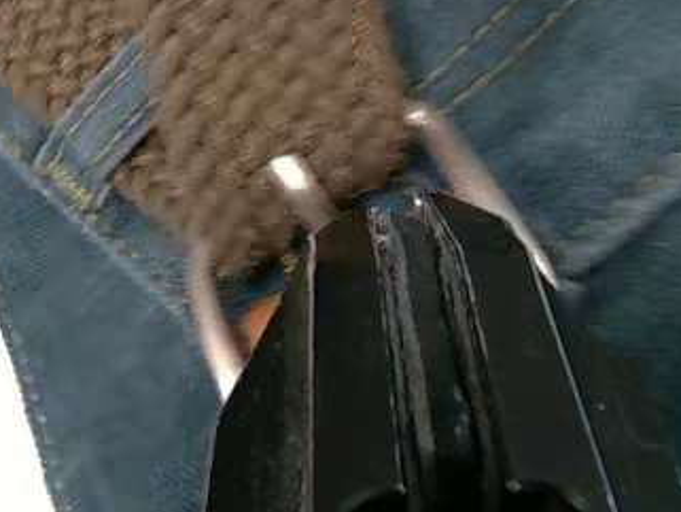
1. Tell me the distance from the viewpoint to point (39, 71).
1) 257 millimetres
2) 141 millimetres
2)
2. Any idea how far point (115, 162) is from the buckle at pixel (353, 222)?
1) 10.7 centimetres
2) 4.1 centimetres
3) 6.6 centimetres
3)
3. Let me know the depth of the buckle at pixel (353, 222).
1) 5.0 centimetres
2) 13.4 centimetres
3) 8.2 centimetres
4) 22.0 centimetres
3)
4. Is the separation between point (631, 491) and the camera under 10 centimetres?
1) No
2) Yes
2)
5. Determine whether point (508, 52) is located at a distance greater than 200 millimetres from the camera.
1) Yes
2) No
2)
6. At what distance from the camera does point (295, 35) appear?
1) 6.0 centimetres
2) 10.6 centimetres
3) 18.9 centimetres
2)
